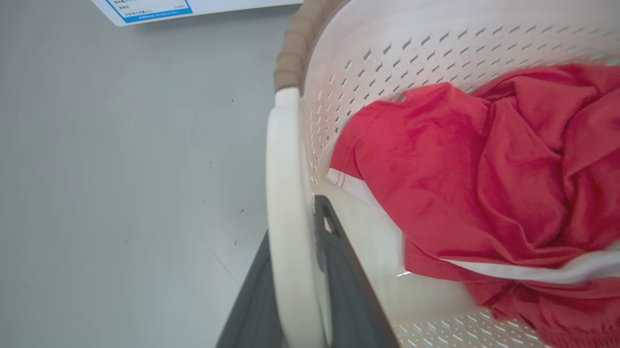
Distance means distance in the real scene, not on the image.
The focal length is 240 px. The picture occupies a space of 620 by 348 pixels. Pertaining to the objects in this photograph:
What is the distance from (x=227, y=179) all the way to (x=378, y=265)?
0.527ft

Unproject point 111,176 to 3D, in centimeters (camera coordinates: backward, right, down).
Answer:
(-23.1, -19.6, -0.8)

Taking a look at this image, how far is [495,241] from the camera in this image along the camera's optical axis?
171 mm

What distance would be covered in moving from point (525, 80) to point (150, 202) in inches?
13.28

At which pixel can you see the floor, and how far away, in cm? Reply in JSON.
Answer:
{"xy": [121, 193], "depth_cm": 22.9}

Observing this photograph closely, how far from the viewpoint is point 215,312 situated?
220 millimetres

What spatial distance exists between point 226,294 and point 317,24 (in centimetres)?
22.6

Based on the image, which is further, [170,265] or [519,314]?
[170,265]

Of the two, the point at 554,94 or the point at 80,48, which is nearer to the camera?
the point at 554,94

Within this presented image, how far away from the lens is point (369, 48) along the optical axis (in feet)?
0.46

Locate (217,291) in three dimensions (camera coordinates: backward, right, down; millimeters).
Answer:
(-223, -87, 100)

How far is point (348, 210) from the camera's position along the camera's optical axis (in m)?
0.21

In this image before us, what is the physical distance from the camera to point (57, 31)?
24.9 cm

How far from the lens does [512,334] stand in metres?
0.17

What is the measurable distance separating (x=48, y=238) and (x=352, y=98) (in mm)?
313

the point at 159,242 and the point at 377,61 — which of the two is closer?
the point at 377,61

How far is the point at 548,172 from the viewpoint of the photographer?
0.545 ft

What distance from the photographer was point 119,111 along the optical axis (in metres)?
0.24
